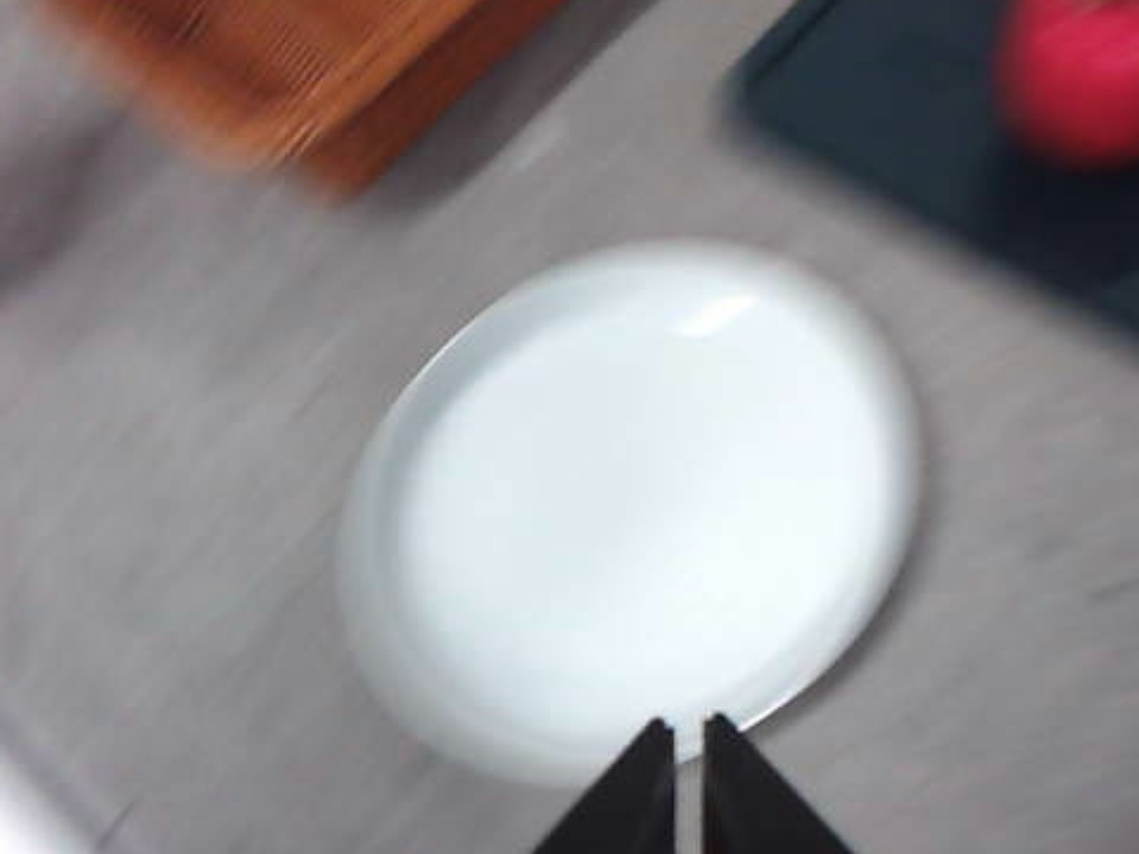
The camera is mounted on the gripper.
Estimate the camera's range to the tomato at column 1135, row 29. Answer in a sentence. The camera is separated from the tomato at column 1135, row 29 by 0.343 m.
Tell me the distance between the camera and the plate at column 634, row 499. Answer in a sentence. Relative to the camera, the plate at column 634, row 499 sits at a depth of 0.371 m.
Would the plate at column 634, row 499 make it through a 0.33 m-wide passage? Yes
